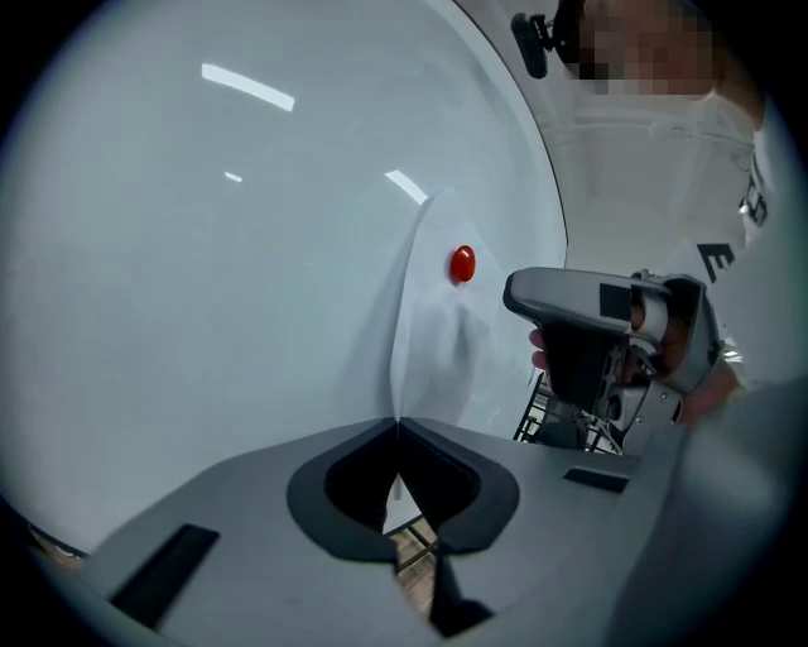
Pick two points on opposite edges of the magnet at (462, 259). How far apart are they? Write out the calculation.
Physical size ≈ 2.7 cm
Edges: (462, 247), (462, 282)
Size in pixels = 282 − 247 = 35 px
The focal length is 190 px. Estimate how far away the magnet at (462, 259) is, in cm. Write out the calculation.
Distance = focal length × physical size / size in pixels = 190 × 2.7 / 35 = 14.7 cm
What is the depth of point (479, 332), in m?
0.180
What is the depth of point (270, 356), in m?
0.076
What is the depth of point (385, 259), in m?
0.105
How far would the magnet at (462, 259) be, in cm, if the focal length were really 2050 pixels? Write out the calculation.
Distance = focal length × physical size / size in pixels = 2050 × 2.7 / 35 = 158.1 cm
